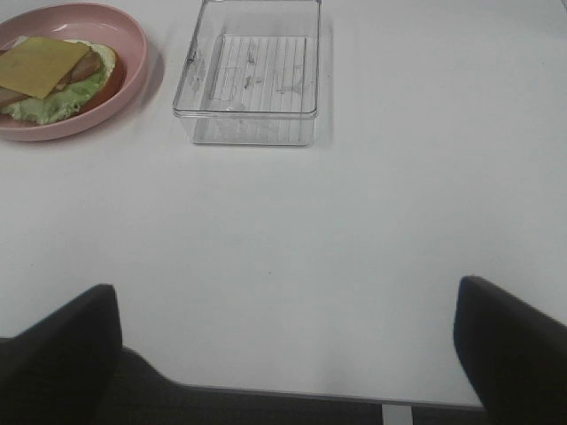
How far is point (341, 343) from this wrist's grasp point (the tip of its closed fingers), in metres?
0.219

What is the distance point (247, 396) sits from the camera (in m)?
0.307

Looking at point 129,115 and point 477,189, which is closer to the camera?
point 477,189

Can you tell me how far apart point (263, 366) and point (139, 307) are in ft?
0.352

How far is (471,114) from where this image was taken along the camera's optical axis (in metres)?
0.439

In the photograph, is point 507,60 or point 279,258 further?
point 507,60

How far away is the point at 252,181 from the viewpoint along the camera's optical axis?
407 mm

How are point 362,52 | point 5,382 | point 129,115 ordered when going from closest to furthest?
point 5,382, point 129,115, point 362,52

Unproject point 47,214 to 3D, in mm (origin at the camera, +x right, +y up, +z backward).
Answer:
(-210, -17, -397)

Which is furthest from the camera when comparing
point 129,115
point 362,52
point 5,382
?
point 362,52

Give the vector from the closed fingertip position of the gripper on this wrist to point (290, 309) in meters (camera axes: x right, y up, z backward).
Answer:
(0.005, -0.056, -0.217)

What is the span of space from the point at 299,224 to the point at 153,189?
140mm

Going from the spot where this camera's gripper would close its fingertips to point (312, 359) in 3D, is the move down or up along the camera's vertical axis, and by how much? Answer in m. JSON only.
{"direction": "down", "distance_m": 0.085}

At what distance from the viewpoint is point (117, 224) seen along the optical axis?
1.274 feet

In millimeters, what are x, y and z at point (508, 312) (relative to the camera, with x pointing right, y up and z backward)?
(49, -26, -97)

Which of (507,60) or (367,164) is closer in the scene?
(367,164)

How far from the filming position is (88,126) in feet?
1.452

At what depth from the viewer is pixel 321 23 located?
53.2cm

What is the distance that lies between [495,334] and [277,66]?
17.16 inches

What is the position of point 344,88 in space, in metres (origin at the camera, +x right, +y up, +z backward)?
(0.065, 0.114, -0.470)

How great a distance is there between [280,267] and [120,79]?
281mm

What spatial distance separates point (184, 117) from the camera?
0.397 metres

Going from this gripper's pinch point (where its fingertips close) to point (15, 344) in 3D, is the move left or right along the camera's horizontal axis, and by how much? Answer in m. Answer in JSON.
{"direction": "left", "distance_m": 0.051}

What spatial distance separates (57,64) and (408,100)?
36.4cm

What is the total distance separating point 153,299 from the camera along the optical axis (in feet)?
1.139

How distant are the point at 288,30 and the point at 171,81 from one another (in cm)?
15.3

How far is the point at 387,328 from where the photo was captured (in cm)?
32.6
